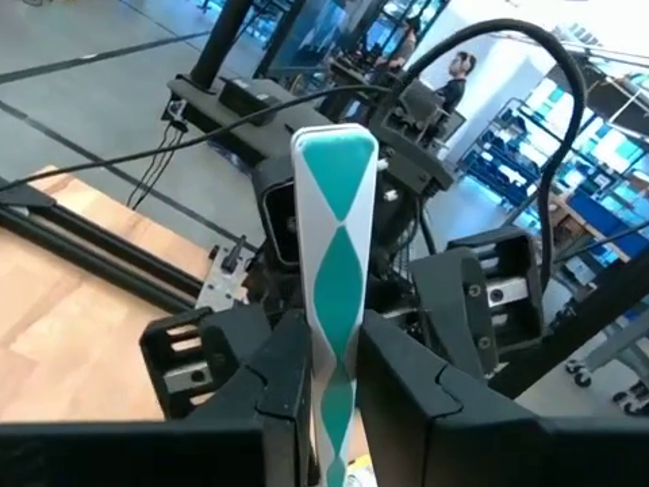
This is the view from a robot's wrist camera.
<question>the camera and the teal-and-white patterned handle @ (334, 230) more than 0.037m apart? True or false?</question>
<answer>True</answer>
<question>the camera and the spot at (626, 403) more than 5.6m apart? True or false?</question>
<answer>False</answer>
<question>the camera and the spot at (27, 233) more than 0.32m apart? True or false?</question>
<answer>True</answer>
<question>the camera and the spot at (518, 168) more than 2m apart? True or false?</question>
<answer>True</answer>
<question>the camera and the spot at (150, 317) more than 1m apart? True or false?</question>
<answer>False</answer>
